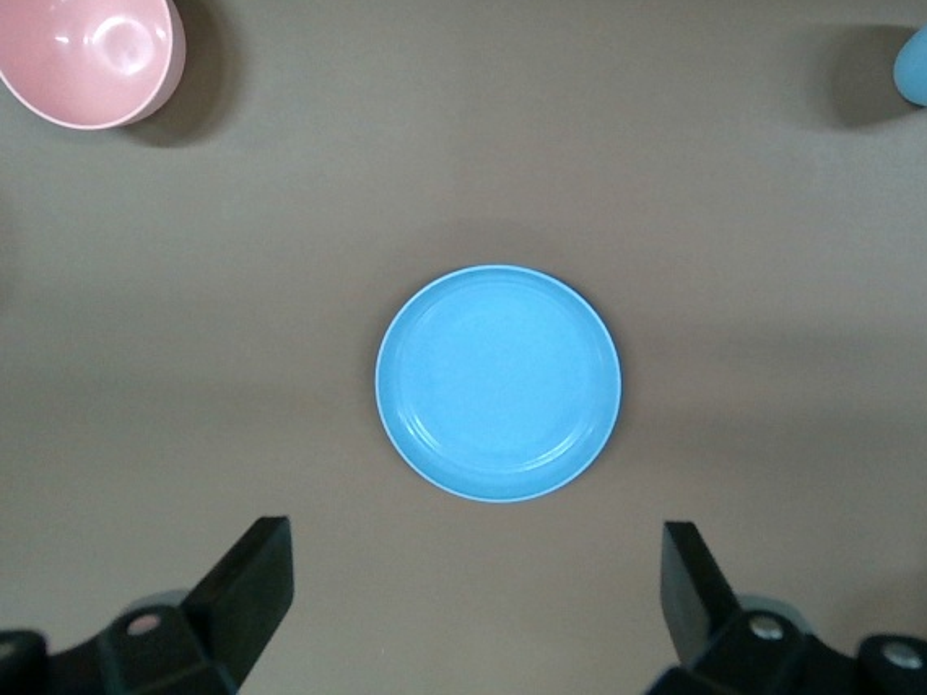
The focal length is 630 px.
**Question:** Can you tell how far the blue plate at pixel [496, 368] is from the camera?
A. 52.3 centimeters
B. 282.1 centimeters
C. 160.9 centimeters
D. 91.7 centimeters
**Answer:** A.

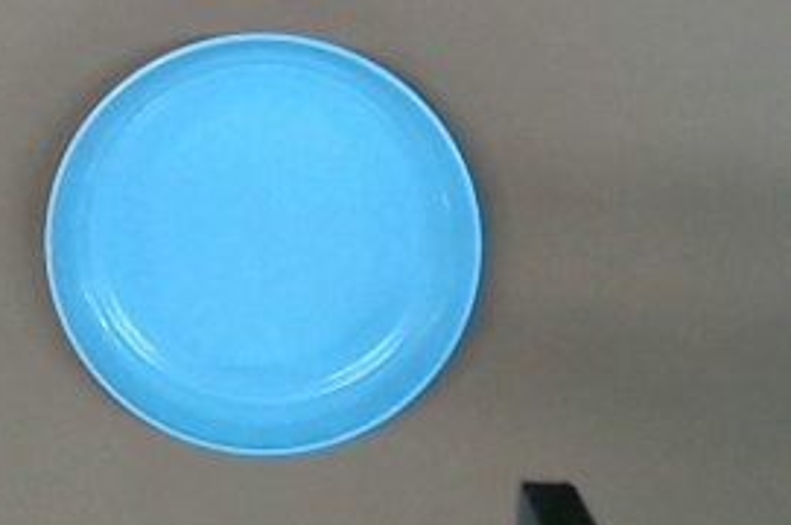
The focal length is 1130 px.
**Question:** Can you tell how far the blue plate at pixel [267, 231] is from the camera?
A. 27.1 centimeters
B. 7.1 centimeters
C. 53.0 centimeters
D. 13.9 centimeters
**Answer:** C.

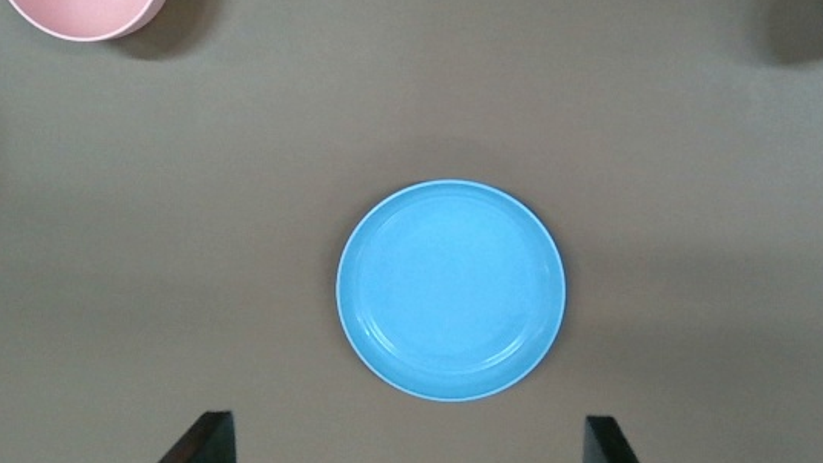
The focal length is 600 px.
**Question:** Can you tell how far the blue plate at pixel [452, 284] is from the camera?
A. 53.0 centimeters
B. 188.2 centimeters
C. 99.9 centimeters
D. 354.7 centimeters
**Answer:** A.

